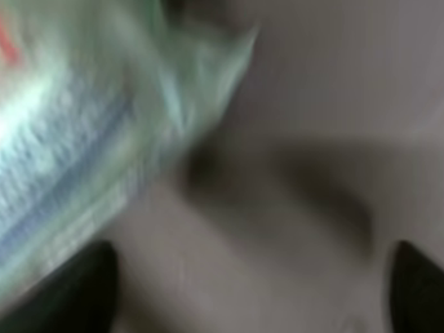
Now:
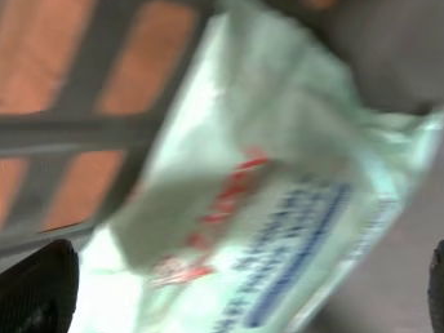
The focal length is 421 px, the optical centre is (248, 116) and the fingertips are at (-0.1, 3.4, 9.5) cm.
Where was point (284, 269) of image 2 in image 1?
[37, 198]
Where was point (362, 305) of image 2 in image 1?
[137, 242]
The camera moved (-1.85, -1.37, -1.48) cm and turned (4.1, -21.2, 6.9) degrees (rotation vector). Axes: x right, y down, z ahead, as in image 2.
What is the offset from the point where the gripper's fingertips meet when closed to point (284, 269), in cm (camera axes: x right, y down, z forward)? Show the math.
Match in image 1: (37, 198)
Lens distortion: small
Corrected for the turn = (37, 198) rotated by (-4.1, 21.2, -6.9) degrees = (218, 234)
Disparity in x = 218 − 284 = -66 px
Pixels from centre = 218 − 248 = -30 px
Depth = (focal length × move right − pixels from centre × move ahead) / disparity = (421 × (-1.85) − (-30) × (-1.48)) / (-66) = (-778.85 − 44.4) / (-66) = -823.25 / (-66) = 12.5 cm
Right of the camera = (x − centre x) × depth / focal length = (284 − 248) × 12.5 / 421 = 1.1 cm
Down from the camera = (y − centre y) × depth / focal length = (269 − 116) × 12.5 / 421 = 4.5 cm
Offset = (right, down, depth) − fingertips = (1.1, 4.5, 12.5) − (-0.1, 3.4, 9.5) = (1.2, 1.1, 3.0) cm
Would the fingertips close on that exact spot? no
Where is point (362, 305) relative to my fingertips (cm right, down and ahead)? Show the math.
Match in image 1: (137, 242)
Lens distortion: small
Corrected for the turn = (137, 242) rotated by (-4.1, 21.2, -6.9) degrees = (312, 276)
Disparity in x = 312 − 362 = -50 px
Pixels from centre = 312 − 248 = 64 px
Depth = (focal length × move right − pixels from centre × move ahead) / disparity = (421 × (-1.85) − 64 × (-1.48)) / (-50) = (-778.85 − (-94.72)) / (-50) = -684.13 / (-50) = 13.7 cm
Right of the camera = (x − centre x) × depth / focal length = (362 − 248) × 13.7 / 421 = 3.7 cm
Down from the camera = (y − centre y) × depth / focal length = (305 − 116) × 13.7 / 421 = 6.2 cm
Offset = (right, down, depth) − fingertips = (3.7, 6.2, 13.7) − (-0.1, 3.4, 9.5) = (3.8, 2.8, 4.2) cm
Would the fingertips close on that exact spot? no
